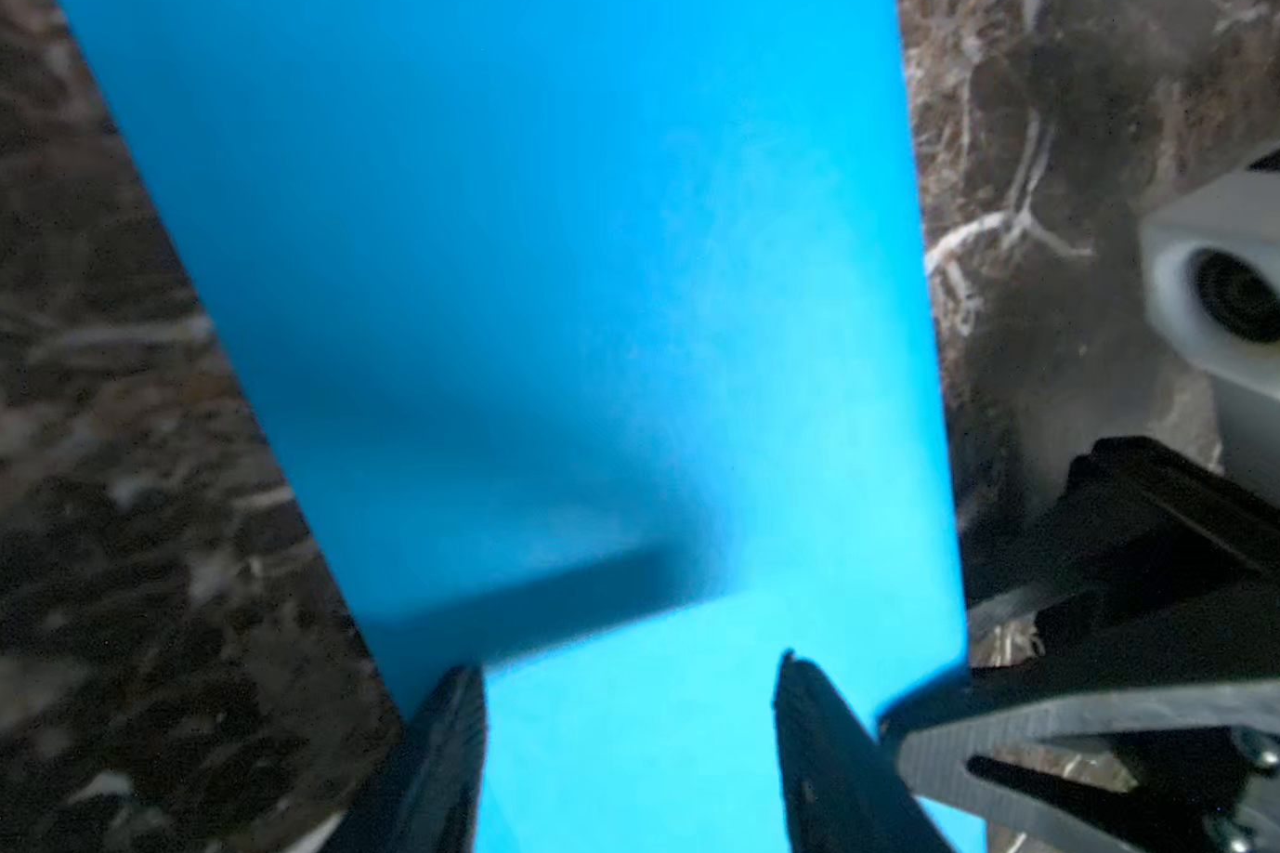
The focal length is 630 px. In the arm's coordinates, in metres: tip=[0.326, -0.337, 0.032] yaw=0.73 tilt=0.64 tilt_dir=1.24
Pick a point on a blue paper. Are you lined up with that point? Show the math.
Blue paper: at (517, 229)
Where the gripper would land if lowered vertically: (617, 684)
Error right in the picture ≈ -0.014 m
Error up in the picture ≈ 0.065 m
Picture right, in the arm's axes = (cos(yaw), sin(yaw)) = (cos(0.73), sin(0.73)) = (0.745, 0.667)
Picture up, in the arm's axes = (-sin(yaw), cos(yaw)) = (-0.667, 0.745)
Move = error right × picture right + error up × picture up = -0.014 × (0.745, 0.667) + 0.065 × (-0.667, 0.745) = (-0.054, 0.039) m
Goal = tip + move = (0.326, -0.337) + (-0.054, 0.039) = (0.272, -0.298) m
Distance to move = √((-0.054)² + 0.039²) = 0.067 m
Lined up (within 0.02 m)? 0.067 ≥ 0.02, so no
